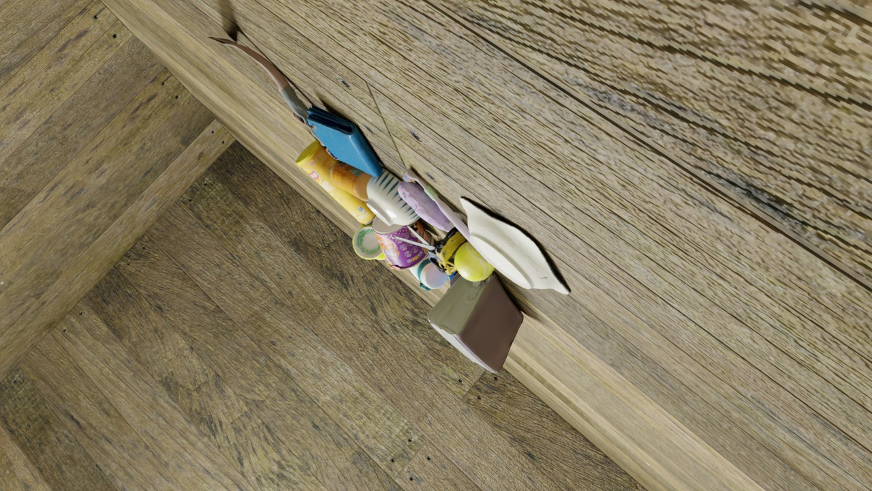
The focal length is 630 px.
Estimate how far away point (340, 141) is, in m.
1.024
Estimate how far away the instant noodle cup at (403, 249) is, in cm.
126.6
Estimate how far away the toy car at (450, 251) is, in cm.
104.4
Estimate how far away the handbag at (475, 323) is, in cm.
121.4
